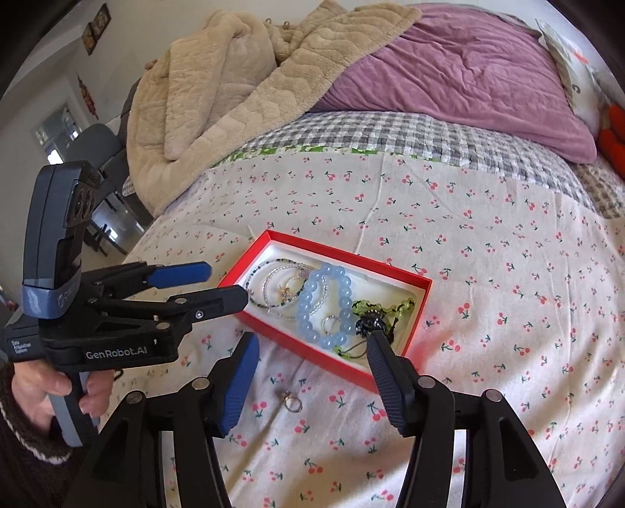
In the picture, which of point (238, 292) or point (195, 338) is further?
point (195, 338)

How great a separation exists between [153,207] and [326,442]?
724mm

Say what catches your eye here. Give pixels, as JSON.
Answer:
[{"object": "small ring", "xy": [331, 323]}]

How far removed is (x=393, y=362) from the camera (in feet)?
0.28

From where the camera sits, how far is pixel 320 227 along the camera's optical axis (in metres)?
0.30

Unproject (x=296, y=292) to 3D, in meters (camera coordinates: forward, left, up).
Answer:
(0.223, 0.016, -0.017)

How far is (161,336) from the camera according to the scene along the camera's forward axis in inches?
3.57

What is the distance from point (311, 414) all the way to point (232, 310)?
11.9 cm

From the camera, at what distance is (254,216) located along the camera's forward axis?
337 millimetres

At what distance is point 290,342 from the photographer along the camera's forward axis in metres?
0.19

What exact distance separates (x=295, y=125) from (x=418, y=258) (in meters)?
0.42

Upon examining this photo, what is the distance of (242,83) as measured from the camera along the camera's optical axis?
59.6 centimetres

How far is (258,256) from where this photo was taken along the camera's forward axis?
252 mm

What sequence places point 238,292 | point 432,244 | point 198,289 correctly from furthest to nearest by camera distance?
1. point 198,289
2. point 432,244
3. point 238,292

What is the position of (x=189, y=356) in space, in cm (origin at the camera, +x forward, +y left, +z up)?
(23.8, 14.2, -9.4)

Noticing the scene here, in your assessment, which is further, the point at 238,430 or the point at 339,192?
the point at 339,192

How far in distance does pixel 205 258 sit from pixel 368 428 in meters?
0.30

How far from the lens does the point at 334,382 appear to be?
7.78 inches
